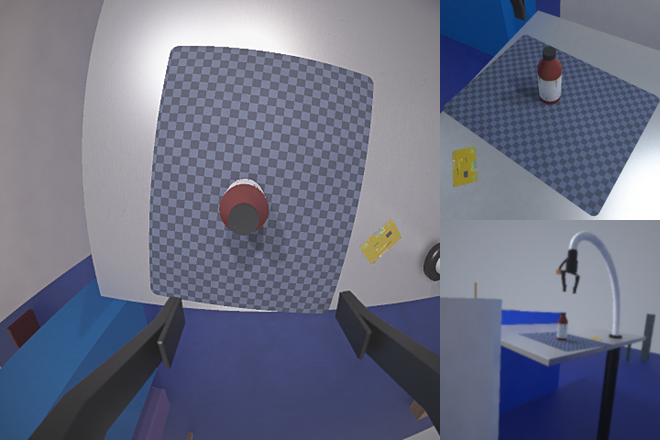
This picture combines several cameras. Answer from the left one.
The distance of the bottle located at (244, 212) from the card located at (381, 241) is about 31.8 cm.
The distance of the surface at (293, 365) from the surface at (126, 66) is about 197.1 cm.
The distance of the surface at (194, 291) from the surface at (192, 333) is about 128.2 cm.
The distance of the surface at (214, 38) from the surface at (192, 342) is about 171.6 cm.
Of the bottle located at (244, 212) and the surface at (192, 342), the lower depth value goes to the bottle located at (244, 212).
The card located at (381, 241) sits 36.9 cm from the camera.
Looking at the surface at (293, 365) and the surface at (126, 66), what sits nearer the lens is the surface at (126, 66).
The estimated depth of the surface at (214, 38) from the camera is 31.8 cm.
